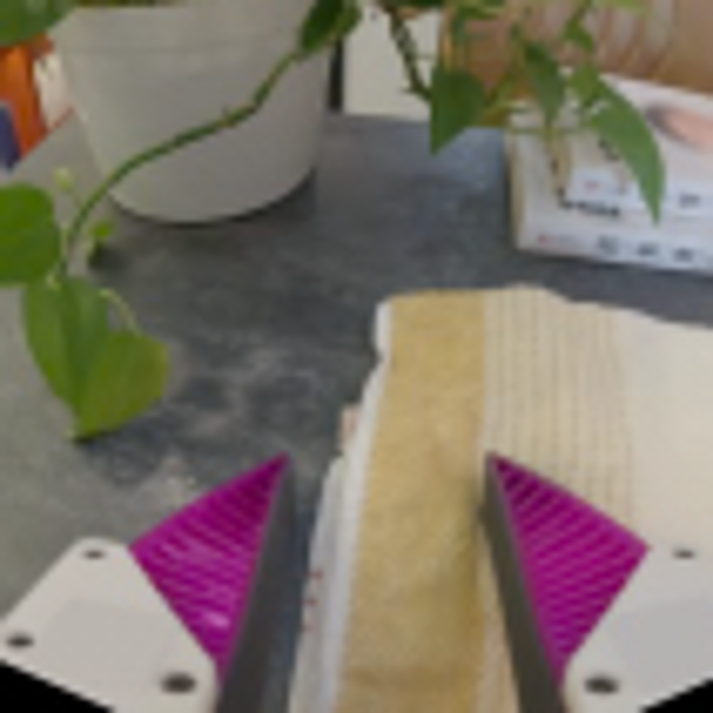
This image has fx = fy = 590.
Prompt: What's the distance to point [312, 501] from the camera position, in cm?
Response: 21.1 cm

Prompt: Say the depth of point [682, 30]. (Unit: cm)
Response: 62.2 cm

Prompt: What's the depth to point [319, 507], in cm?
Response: 20.6 cm

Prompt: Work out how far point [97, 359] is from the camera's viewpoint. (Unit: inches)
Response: 8.5 in

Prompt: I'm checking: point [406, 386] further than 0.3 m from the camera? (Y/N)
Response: N

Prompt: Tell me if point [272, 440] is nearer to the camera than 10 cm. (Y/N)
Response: N

